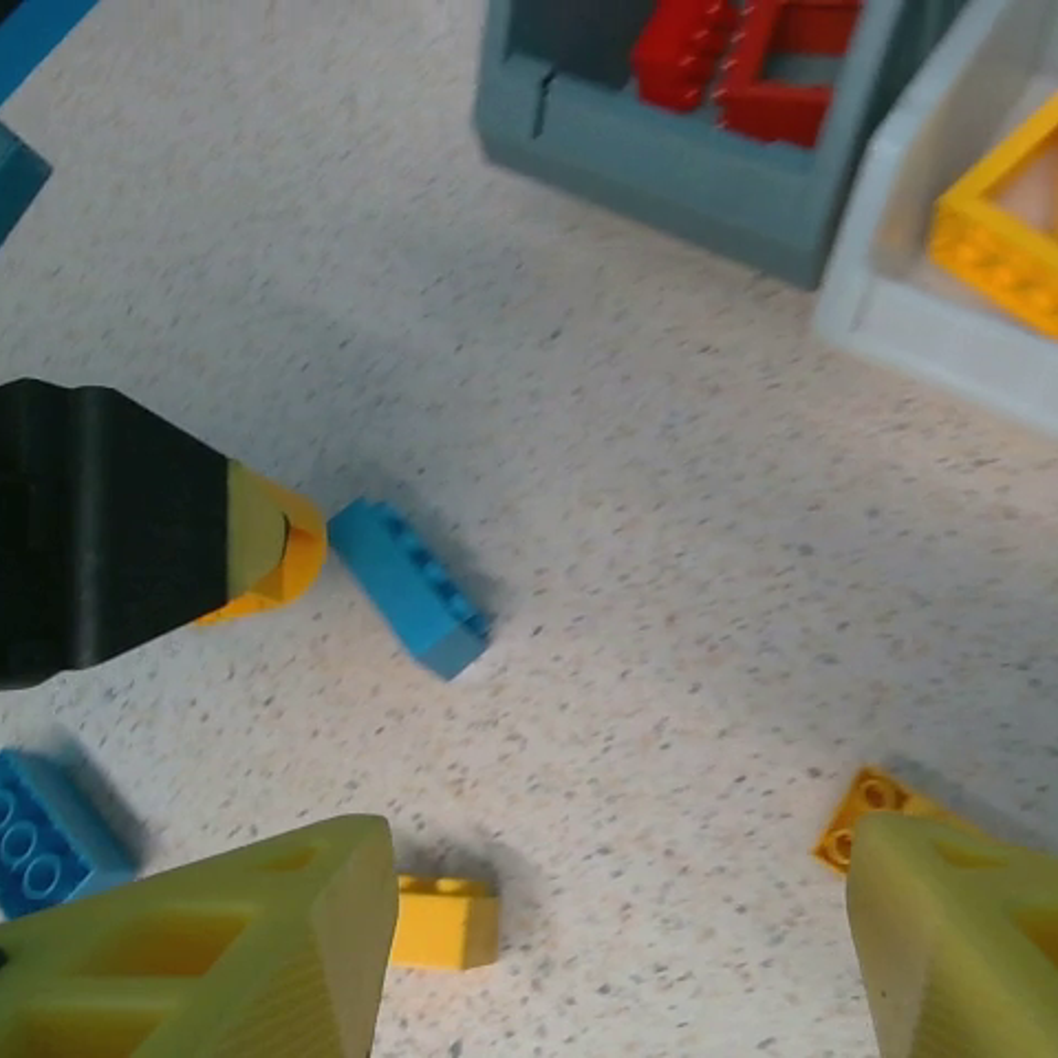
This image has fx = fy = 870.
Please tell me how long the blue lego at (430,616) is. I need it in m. 0.068
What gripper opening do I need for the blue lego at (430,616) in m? 0.025
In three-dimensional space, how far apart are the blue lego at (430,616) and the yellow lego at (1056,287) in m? 0.235
